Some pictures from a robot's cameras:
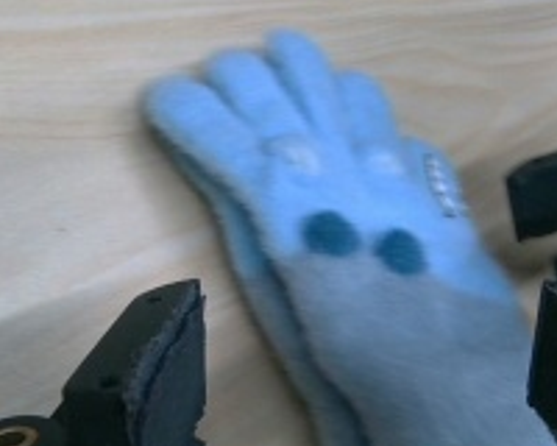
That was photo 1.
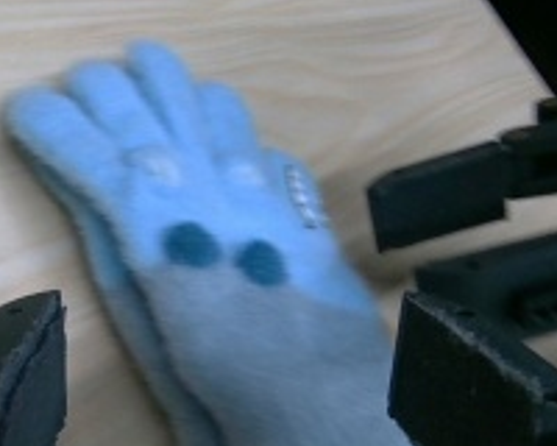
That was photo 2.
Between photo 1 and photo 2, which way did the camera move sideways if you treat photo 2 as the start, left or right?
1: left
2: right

1

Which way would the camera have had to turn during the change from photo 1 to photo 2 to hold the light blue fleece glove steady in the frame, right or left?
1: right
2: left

2

